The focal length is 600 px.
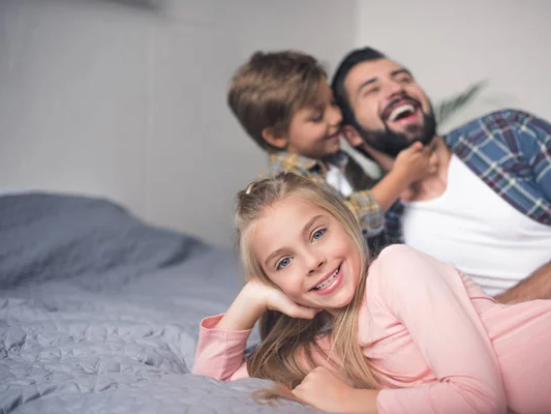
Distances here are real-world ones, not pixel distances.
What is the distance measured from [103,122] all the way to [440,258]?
129 cm

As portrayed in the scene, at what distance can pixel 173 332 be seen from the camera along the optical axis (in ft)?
3.78

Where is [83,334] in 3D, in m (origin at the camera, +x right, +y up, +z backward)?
(-0.36, -0.24, -1.14)

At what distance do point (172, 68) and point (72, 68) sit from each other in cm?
38

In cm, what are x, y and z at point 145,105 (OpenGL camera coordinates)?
(-48, 37, -222)

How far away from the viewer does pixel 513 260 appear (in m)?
1.31

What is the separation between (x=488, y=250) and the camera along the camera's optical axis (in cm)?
133

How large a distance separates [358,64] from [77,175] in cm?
108

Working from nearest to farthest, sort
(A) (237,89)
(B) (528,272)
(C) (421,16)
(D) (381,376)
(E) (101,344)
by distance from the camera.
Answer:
(D) (381,376)
(E) (101,344)
(B) (528,272)
(A) (237,89)
(C) (421,16)

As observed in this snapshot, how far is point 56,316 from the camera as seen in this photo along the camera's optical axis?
4.08 ft

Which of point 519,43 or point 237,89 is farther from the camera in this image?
point 519,43

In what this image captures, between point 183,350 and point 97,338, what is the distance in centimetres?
16

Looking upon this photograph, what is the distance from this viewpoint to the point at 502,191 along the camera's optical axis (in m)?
1.33

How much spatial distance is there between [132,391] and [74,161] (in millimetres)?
1431

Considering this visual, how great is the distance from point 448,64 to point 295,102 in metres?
1.21

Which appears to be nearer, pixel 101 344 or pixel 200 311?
pixel 101 344

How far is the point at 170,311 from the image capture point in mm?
1334

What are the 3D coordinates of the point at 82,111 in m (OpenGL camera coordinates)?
(-0.66, 0.32, -2.06)

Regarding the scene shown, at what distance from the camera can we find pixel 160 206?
7.54 ft

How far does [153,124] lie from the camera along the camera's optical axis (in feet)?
7.36

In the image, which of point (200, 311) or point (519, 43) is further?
point (519, 43)

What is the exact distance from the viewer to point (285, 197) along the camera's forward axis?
893mm

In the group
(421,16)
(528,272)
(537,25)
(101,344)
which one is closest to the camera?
(101,344)
